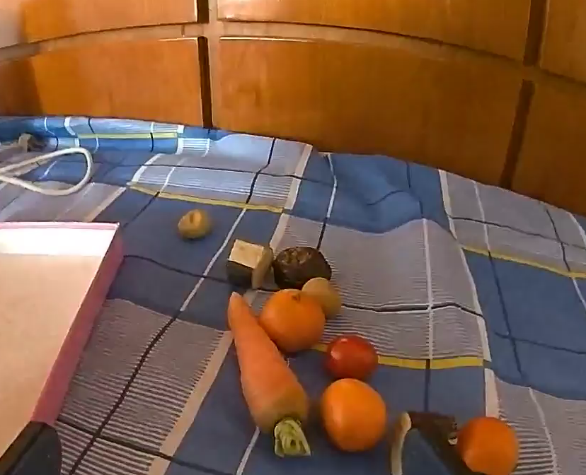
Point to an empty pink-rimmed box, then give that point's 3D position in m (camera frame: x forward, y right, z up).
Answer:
(91, 300), at (0.253, -0.127, -0.038)

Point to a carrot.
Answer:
[265, 371]

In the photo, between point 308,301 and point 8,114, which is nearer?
point 308,301

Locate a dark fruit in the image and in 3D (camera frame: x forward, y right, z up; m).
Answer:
(301,266), at (0.306, 0.006, -0.021)

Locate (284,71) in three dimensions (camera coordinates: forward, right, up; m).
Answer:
(0.485, -0.005, 0.195)

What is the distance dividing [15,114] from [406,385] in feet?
2.07

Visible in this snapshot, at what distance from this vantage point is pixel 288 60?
1.563 ft

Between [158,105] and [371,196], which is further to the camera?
[158,105]

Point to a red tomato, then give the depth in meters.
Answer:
[351, 358], 0.239 meters

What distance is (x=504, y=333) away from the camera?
292 millimetres

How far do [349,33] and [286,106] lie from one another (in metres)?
0.12

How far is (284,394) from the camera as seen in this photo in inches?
8.19

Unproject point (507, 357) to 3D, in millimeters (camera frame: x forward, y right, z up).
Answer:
(269, 152, -77)

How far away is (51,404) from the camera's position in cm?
18.2

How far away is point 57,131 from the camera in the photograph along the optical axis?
53.2 centimetres

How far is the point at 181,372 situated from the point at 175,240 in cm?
13.9

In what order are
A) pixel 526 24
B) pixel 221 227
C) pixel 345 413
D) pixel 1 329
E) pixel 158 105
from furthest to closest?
pixel 158 105 → pixel 526 24 → pixel 221 227 → pixel 1 329 → pixel 345 413

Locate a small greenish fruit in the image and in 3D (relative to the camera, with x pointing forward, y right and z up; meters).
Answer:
(195, 224), at (0.346, -0.078, 0.011)

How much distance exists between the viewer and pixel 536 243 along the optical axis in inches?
15.51

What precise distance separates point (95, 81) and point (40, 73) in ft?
0.30

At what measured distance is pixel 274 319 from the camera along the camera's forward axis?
0.835ft

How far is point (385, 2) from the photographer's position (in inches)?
16.67
